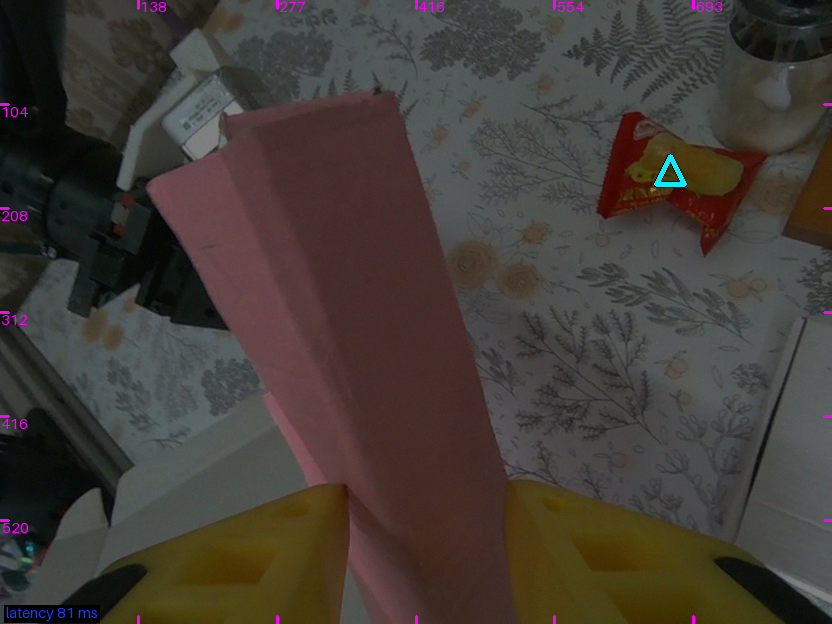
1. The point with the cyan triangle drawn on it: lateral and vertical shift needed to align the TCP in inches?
right 6.3, then up 0.7
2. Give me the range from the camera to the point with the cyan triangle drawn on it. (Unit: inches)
12.6
